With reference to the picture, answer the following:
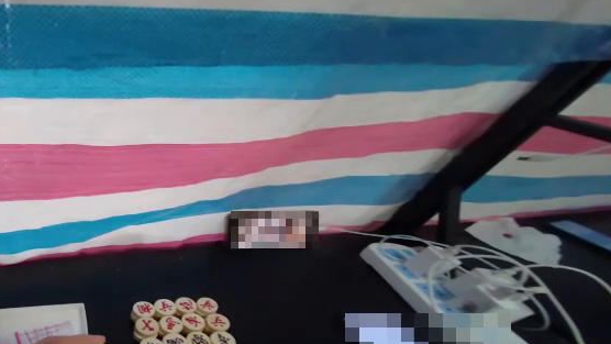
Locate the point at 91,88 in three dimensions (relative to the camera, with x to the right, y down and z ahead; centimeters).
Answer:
(-14.5, -8.9, 23.6)

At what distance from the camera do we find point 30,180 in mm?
256

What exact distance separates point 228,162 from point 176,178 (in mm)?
61

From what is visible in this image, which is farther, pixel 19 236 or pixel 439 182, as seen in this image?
pixel 439 182

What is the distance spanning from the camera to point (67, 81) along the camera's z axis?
22.1 cm

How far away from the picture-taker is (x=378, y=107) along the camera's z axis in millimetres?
475

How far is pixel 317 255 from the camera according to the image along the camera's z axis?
2.105 feet

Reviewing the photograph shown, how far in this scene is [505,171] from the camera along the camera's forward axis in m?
0.823

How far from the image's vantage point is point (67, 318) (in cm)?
31.2

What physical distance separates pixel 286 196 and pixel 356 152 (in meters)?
0.118

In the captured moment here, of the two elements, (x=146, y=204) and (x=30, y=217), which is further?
(x=146, y=204)

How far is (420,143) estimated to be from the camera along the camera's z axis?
25.01 inches

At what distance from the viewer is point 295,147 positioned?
45.1cm

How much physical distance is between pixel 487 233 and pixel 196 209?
0.607 metres

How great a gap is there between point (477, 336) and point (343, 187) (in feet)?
0.916

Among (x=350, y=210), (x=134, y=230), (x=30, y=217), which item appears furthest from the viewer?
(x=350, y=210)

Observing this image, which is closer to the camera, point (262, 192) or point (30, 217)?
point (30, 217)

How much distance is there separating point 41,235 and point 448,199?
0.632m

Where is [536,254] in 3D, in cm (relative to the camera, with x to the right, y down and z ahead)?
(36.3, 20.5, 89.6)

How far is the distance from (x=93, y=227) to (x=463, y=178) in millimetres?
577

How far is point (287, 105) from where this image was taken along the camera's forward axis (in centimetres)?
36.3

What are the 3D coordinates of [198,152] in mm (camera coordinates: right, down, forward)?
(-94, -28, 353)

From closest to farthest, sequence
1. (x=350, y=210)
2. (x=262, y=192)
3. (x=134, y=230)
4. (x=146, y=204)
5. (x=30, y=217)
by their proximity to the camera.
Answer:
(x=30, y=217) → (x=146, y=204) → (x=134, y=230) → (x=262, y=192) → (x=350, y=210)
